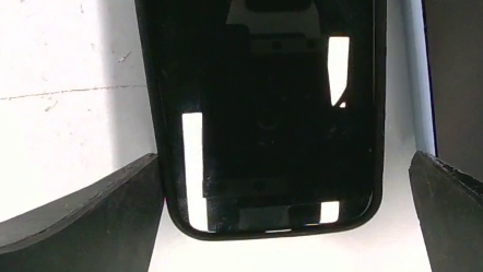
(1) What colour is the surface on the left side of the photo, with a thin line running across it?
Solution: White or very pale grey
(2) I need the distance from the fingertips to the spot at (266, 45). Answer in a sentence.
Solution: I'd put it at 0.042 m.
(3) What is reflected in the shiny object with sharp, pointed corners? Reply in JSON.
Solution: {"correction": "The shiny object's visible corners are rounded, not sharp and pointed.", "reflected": "bright white patches of light"}
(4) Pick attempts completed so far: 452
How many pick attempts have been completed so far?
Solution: So far, 452 pick attempts have been completed.
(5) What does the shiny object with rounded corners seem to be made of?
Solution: It seems to be made of glossy plastic or glass.
